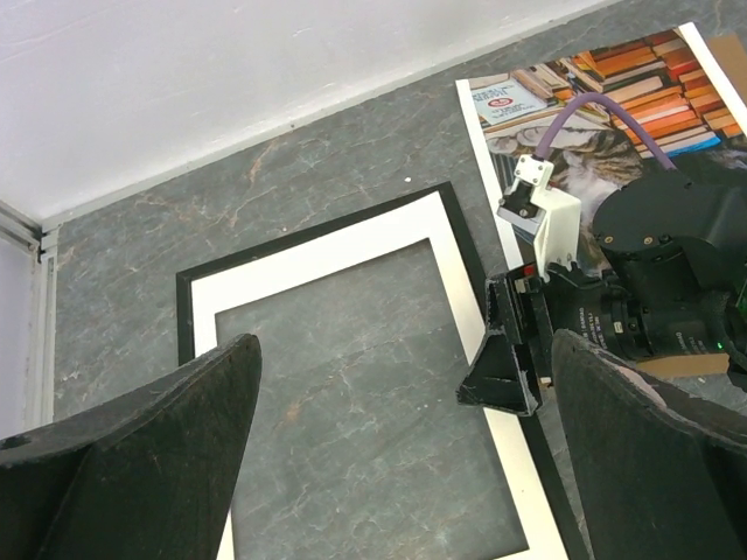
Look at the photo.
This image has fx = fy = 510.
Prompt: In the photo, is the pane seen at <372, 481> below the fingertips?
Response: yes

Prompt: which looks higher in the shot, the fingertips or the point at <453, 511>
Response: the fingertips

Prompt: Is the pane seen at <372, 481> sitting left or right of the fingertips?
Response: left

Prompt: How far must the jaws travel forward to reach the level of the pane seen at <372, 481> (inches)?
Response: 2.7 in

